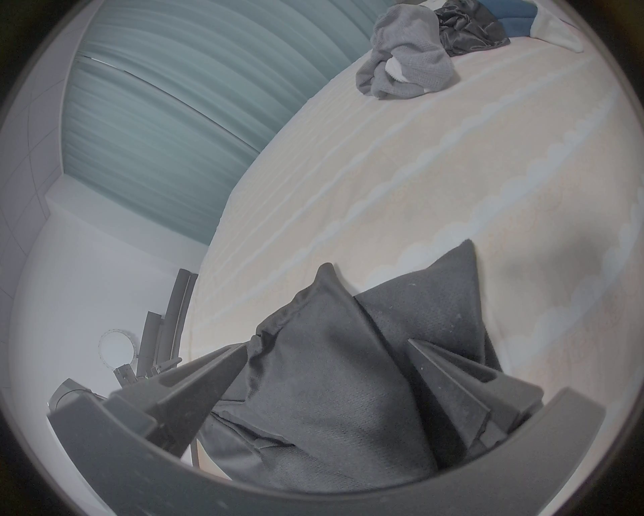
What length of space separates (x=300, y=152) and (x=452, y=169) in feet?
1.228

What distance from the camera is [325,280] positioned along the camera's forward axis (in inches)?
5.92

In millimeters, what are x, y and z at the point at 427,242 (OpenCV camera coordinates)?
(72, -11, 107)

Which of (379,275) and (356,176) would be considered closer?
(379,275)

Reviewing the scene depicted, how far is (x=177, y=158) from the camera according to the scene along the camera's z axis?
1.143 m

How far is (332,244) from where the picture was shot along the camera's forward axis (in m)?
0.174

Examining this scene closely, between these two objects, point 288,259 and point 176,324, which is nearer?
point 288,259

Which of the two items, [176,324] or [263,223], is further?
[176,324]

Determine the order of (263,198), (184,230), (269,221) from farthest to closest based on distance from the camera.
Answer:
(184,230), (263,198), (269,221)

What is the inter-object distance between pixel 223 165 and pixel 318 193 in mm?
1555

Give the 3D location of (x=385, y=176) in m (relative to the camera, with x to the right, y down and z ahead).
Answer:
(0.063, -0.081, 0.157)

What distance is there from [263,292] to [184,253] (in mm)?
2345

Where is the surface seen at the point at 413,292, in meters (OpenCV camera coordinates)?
(0.054, 0.020, 0.094)

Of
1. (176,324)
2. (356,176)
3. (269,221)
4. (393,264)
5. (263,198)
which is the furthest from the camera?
(176,324)

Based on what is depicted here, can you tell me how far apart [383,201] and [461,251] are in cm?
8.3

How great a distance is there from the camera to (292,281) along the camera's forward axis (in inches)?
7.82

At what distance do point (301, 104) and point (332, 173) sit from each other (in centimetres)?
127.9

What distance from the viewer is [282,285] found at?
21.1 cm

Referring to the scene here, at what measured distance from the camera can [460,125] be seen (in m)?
0.110

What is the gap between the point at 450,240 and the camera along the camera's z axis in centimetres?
9.6

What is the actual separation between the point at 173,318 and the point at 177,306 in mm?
147

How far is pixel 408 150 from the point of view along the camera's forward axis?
0.146 meters

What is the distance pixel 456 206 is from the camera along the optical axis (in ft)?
0.327
